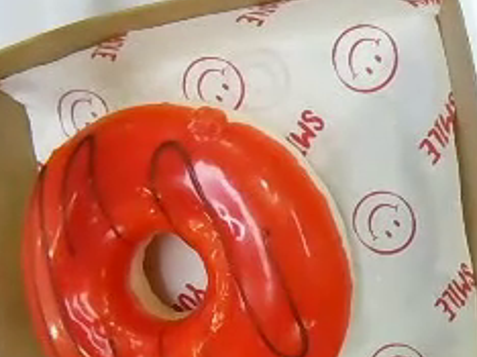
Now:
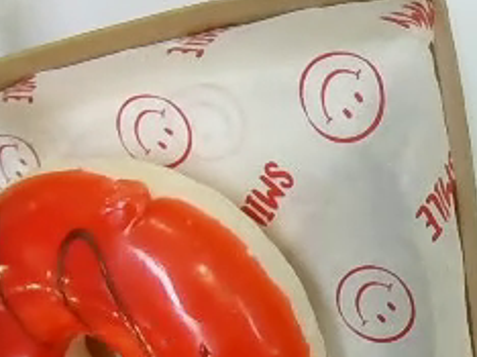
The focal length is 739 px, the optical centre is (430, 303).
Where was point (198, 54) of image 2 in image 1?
[259, 22]
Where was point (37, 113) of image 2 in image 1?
[116, 70]
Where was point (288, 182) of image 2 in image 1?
[319, 125]
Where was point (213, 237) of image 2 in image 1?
[272, 154]
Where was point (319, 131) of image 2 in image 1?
[346, 85]
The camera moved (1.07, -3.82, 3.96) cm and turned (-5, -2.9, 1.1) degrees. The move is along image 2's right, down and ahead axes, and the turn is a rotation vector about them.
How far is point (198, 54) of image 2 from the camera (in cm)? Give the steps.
In image 1: (259, 22)
Lens distortion: too large to triangulate
Depth by eye: about 14.1 cm
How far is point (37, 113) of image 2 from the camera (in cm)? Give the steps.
In image 1: (116, 70)
Lens distortion: too large to triangulate
Depth by eye: about 14.9 cm
